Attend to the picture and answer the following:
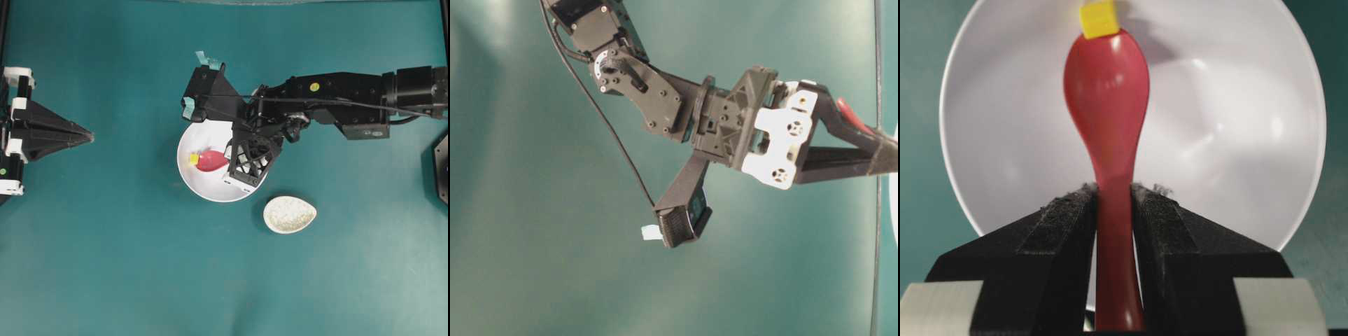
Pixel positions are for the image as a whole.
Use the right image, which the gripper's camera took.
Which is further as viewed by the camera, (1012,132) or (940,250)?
(940,250)

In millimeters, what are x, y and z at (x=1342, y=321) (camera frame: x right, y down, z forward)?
(124, 82, 256)

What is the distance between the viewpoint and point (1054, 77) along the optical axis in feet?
0.728

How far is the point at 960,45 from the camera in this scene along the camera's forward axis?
0.587 feet

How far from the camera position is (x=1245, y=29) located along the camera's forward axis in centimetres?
18.4

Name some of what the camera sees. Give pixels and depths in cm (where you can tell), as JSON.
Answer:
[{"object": "bowl", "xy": [1235, 140], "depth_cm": 22.0}, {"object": "yellow hexagonal prism block", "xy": [1098, 19], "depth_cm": 18.1}, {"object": "spoon", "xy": [1108, 91]}]

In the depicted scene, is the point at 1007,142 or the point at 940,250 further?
the point at 940,250

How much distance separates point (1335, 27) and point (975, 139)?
0.177m

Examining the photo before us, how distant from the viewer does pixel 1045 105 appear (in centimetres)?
22.7

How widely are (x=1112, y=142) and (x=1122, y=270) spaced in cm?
4.9

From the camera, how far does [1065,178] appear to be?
238 millimetres

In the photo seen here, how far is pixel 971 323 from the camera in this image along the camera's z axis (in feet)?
0.229

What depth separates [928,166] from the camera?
26.3 centimetres

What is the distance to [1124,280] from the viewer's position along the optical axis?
0.153 m

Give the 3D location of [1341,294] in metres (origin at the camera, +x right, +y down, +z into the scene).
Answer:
(0.122, 0.067, 0.252)

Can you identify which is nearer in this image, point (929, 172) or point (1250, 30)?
point (1250, 30)

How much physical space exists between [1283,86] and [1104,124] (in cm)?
7.4

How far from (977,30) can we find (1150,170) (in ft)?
0.351
